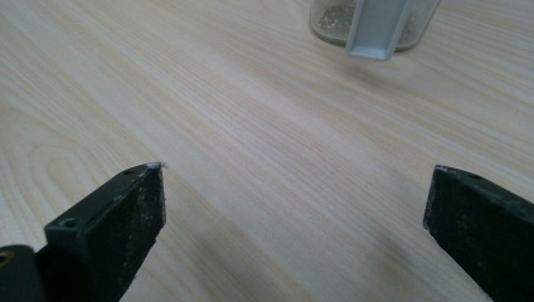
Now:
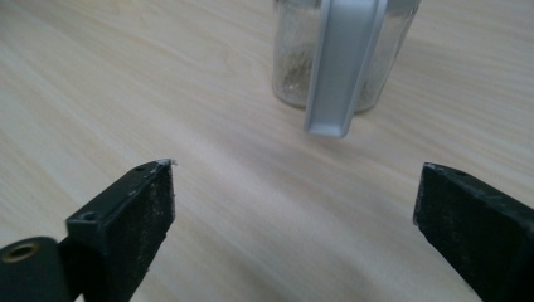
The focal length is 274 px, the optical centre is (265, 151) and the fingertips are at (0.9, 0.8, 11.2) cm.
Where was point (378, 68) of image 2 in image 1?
[424, 5]
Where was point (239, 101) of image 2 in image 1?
[275, 36]
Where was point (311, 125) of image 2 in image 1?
[354, 47]
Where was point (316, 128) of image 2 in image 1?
[359, 51]
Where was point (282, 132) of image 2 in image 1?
[319, 65]
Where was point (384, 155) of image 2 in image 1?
[426, 91]
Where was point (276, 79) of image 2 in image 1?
[314, 16]
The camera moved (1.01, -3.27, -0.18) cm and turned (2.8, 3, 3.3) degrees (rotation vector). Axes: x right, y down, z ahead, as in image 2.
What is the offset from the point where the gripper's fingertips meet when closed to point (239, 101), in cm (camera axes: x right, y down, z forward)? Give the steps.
Match in image 1: (275, 36)
Lens distortion: small
Without the rotation = (275, 36) rotated by (-2.8, -3, -3.3) degrees = (254, 51)
Shift in y = 51 − 101 = -50 px
Pixels from centre = 51 − 151 = -100 px
Depth = (focal length × move down − pixels from centre × move ahead) / shift = (274 × (-3.27) − (-100) × (-0.18)) / (-50) = (-895.98 − 18) / (-50) = -913.98 / (-50) = 18.3 cm
Right of the camera = (x − centre x) × depth / focal length = (239 − 265) × 18.3 / 274 = -1.7 cm
Down from the camera = (y − centre y) × depth / focal length = (101 − 151) × 18.3 / 274 = -3.3 cm
Offset = (right, down, depth) − fingertips = (-1.7, -3.3, 18.3) − (0.9, 0.8, 11.2) = (-2.6, -4.1, 7.1) cm
If I closed now, would that point be between the fingertips? no
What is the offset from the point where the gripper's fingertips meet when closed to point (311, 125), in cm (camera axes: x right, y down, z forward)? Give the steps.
Match in image 1: (354, 47)
Lens distortion: small
Without the rotation = (354, 47) rotated by (-2.8, -3, -3.3) degrees = (331, 59)
Shift in y = 59 − 125 = -66 px
Pixels from centre = 59 − 151 = -92 px
Depth = (focal length × move down − pixels from centre × move ahead) / shift = (274 × (-3.27) − (-92) × (-0.18)) / (-66) = (-895.98 − 16.56) / (-66) = -912.54 / (-66) = 13.8 cm
Right of the camera = (x − centre x) × depth / focal length = (311 − 265) × 13.8 / 274 = 2.3 cm
Down from the camera = (y − centre y) × depth / focal length = (125 − 151) × 13.8 / 274 = -1.3 cm
Offset = (right, down, depth) − fingertips = (2.3, -1.3, 13.8) − (0.9, 0.8, 11.2) = (1.4, -2.1, 2.6) cm
If I closed now, would that point be between the fingertips? no
